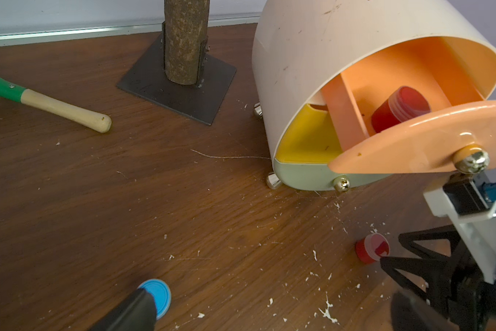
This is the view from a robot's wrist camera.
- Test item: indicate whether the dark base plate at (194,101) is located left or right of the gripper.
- left
